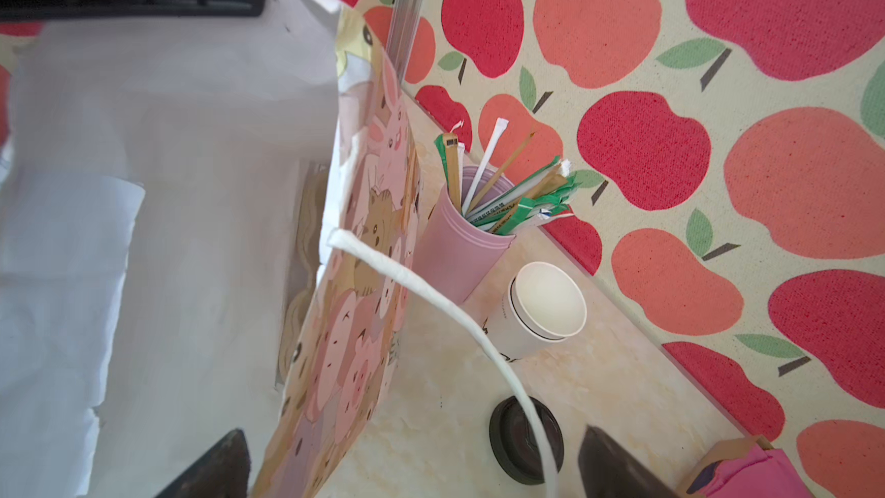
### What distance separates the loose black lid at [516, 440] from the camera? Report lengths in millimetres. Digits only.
386

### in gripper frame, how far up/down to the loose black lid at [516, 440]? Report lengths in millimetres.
down by 264

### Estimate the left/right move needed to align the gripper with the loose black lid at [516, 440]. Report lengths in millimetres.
right by 119

